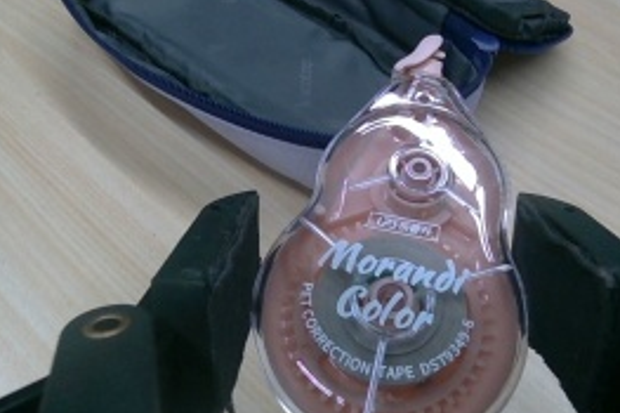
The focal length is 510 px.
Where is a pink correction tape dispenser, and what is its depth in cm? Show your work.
Position in the image: (392, 315)
Edges: (261, 269), (504, 236)
Size in pixels = √((504 - 261)² + (269 - 236)²) = 245 px
Physical size ≈ 4.4 cm
Depth = focal length · physical size / size in pixels = 510 · 4.4 / 245 = 9.2 cm
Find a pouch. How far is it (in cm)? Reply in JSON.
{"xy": [260, 12], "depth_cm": 29.5}
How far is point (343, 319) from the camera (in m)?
0.085
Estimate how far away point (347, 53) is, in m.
0.283
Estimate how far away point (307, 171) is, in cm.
20.7
